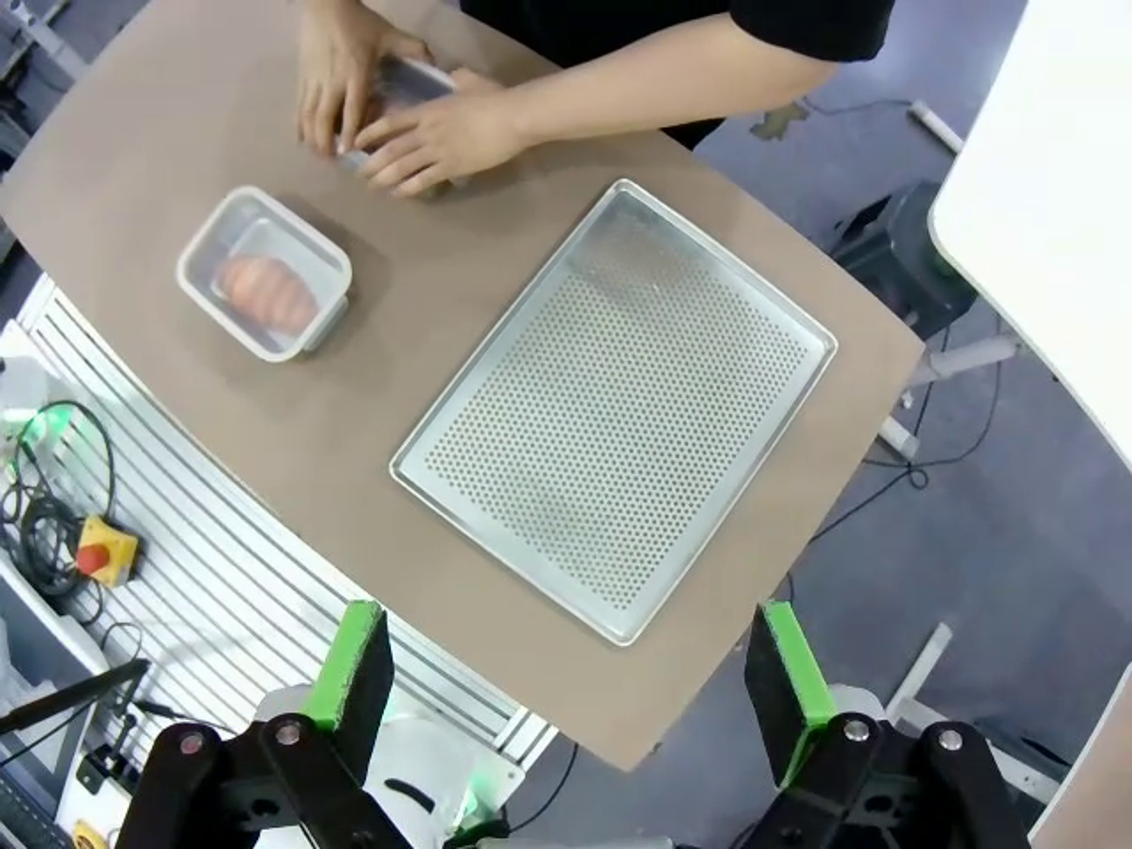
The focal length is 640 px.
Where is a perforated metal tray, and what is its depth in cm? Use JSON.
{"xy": [618, 413], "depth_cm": 65.3}
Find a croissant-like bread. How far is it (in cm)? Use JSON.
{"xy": [267, 285], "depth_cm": 60.5}
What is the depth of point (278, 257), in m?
0.647
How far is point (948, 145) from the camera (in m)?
1.638
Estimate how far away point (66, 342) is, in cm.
76.3
